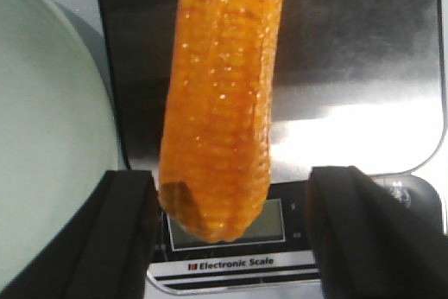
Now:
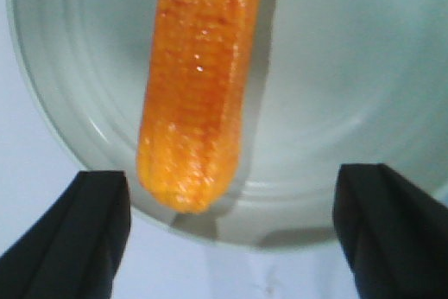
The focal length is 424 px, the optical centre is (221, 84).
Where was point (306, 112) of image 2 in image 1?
[11, 207]
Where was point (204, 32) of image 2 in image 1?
moved
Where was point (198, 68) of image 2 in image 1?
moved
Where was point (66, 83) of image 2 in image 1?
out of view
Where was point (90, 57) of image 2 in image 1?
out of view
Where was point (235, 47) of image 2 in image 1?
moved
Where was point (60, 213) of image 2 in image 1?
on the gripper
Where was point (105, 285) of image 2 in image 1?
on the gripper
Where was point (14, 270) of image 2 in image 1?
on the gripper
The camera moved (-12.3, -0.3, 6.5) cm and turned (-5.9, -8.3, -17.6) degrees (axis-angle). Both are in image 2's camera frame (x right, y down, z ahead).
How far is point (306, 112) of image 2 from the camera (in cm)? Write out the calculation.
Match in image 1: (11, 207)
Lens distortion: small
With the camera's turn undone = (11, 207) rotated by (5.9, 8.3, 17.6) degrees = (66, 101)
Parallax in x = 66 − 306 = -240 px
Pixels from centre = 66 − 221 = -155 px
Depth = (focal length × move right − pixels from centre × move ahead) / parallax = (424 × (-12.3) − (-155) × 6.5) / (-240) = (-5215.2 − (-1007.5)) / (-240) = -4207.7 / (-240) = 17.5 cm
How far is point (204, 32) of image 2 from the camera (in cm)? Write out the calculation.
Match in image 1: it moved, so can't triangulate
Depth by eye ≈ 14.2 cm
